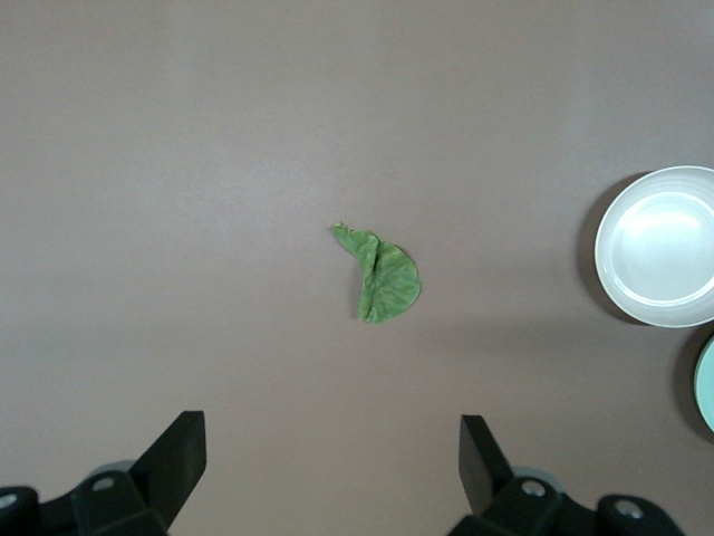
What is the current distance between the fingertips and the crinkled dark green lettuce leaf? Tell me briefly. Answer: 42.0 centimetres.
